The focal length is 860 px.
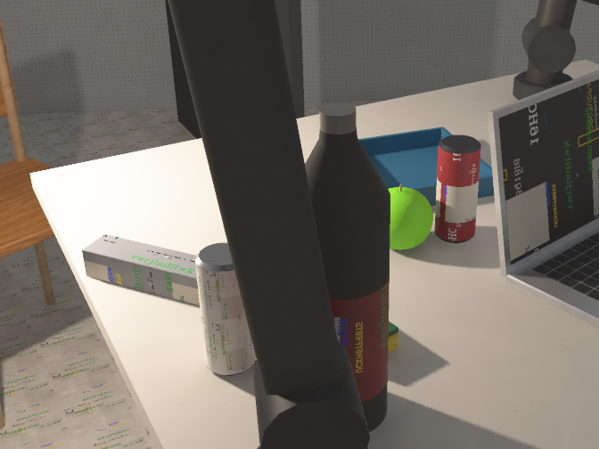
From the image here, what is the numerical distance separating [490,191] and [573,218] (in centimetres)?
16.6

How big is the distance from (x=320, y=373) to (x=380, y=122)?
3.000 feet

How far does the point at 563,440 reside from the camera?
2.600 ft

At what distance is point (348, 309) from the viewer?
2.421ft

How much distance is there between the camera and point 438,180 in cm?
109.8

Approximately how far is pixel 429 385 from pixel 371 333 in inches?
5.74

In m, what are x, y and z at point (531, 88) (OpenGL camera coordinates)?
(0.417, 0.244, -1.538)

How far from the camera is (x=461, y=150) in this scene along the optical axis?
1.058 metres

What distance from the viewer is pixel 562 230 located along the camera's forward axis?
1.081 metres

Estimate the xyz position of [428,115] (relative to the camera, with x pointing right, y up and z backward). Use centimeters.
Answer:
(22.9, 19.4, -152.6)

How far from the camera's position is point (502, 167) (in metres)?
0.988

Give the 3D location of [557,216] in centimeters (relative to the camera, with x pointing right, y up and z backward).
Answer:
(32.3, 0.9, -107.0)

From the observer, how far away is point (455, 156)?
3.480 ft

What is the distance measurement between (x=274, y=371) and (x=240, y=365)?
250mm

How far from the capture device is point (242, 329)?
0.869 m

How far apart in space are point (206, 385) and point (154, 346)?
0.095 m

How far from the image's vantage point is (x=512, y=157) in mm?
996

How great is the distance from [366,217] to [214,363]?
0.279m
